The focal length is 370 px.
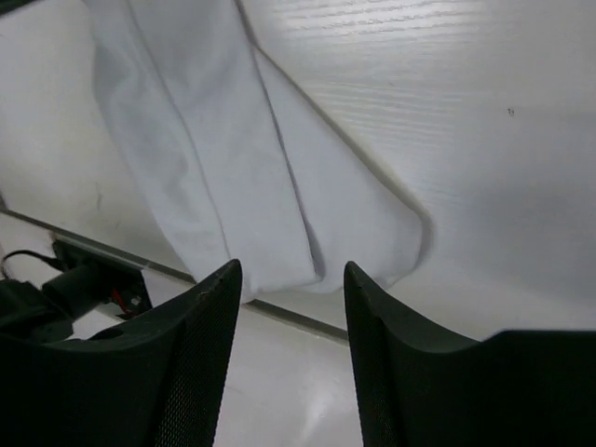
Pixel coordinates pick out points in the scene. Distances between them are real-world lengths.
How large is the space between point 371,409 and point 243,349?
0.346m

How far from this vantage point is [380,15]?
0.681ft

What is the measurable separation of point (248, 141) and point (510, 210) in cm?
19.2

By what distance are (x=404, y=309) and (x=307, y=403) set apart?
0.342m

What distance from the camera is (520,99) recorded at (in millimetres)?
192

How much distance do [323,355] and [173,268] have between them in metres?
0.200

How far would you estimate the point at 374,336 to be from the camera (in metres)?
0.080

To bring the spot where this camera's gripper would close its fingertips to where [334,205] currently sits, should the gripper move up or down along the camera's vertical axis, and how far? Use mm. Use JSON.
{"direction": "up", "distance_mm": 32}

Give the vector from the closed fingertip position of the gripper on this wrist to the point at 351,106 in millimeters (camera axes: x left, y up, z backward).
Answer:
(-37, 94, -89)

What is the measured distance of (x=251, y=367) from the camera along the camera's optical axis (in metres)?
0.413

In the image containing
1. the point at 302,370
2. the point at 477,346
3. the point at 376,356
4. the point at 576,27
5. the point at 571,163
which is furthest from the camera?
the point at 302,370

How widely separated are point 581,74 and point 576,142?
0.112 ft

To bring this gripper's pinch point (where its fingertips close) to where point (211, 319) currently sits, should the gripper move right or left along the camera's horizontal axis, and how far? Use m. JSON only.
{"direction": "left", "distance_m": 0.020}

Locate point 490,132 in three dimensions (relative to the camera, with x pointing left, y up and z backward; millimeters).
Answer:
(-106, 51, -205)

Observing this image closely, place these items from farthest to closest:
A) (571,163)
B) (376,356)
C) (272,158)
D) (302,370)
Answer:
(302,370), (272,158), (571,163), (376,356)

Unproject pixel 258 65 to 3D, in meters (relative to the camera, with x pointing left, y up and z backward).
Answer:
(0.032, 0.111, -0.259)

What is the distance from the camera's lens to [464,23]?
0.625 feet

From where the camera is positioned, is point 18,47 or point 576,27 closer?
point 576,27

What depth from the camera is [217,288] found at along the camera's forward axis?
4.35 inches

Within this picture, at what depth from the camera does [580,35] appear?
0.171 meters

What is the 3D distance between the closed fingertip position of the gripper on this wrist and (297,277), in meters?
0.180

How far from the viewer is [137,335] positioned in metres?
0.074

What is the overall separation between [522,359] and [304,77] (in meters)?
0.240

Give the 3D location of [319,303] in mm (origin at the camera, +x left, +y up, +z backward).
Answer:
(-14, -72, -328)

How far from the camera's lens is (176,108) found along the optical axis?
0.314m

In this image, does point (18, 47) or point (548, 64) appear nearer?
point (548, 64)

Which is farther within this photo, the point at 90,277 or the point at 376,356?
the point at 90,277
